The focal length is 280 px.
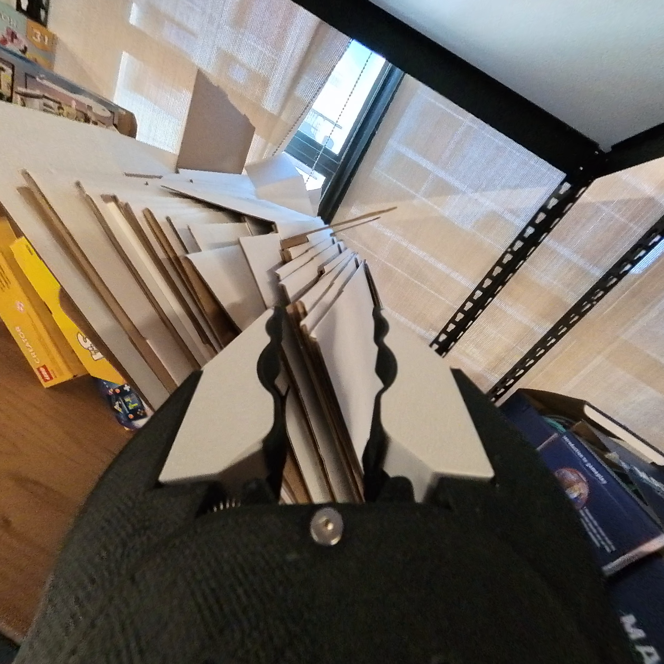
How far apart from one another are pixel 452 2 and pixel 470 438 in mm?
616

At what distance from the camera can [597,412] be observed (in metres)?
0.465

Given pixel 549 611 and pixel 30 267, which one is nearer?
pixel 549 611

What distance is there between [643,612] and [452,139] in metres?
0.756

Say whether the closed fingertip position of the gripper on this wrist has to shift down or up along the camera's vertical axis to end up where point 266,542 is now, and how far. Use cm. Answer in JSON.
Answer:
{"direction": "down", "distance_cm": 4.9}

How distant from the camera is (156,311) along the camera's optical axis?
7.39 inches

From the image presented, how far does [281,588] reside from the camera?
4.3cm

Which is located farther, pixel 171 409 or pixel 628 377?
pixel 628 377

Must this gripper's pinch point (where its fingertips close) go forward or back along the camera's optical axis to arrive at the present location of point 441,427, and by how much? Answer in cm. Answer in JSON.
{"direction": "back", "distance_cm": 8.0}

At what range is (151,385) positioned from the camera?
208 millimetres

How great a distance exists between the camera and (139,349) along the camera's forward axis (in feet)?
0.600

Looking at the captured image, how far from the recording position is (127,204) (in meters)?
0.160

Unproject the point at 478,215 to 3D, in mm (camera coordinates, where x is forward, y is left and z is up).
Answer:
(594, -311, 249)

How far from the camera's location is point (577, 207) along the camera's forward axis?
1.754 ft

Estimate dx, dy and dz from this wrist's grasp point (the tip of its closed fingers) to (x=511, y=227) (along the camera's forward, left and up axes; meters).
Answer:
(0.422, -0.373, 0.203)

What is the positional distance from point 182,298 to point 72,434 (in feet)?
0.613

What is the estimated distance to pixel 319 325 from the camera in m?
0.148

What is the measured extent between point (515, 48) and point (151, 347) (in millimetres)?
622

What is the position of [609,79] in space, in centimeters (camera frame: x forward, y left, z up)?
(37.1, -37.0, 33.6)

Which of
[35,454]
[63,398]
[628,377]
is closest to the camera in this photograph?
[35,454]

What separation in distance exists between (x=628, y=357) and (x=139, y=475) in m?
0.861

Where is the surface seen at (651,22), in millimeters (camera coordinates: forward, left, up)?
(291, -334, 323)

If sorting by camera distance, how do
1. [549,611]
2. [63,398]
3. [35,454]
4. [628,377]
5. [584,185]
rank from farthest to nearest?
[628,377] > [584,185] > [63,398] > [35,454] > [549,611]

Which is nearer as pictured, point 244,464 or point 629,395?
point 244,464

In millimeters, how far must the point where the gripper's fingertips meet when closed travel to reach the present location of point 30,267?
271

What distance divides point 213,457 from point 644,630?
1.589 ft

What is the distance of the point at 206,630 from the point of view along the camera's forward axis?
39 mm
